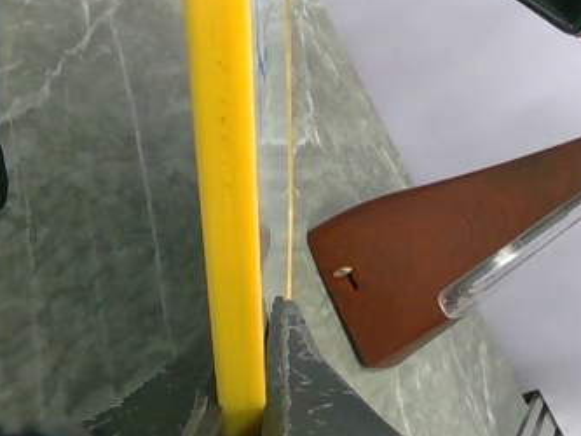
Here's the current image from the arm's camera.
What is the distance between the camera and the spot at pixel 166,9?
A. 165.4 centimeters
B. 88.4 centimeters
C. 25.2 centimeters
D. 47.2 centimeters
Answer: D.
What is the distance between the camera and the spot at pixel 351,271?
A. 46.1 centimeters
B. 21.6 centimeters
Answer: A.
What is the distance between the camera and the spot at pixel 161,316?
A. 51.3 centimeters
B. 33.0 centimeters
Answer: B.
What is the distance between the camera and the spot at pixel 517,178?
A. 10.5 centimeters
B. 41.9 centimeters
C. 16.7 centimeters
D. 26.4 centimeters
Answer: B.
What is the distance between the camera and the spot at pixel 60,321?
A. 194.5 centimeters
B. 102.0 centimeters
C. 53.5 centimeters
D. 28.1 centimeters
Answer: D.
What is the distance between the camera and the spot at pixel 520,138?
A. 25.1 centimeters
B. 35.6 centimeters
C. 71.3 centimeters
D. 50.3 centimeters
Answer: C.
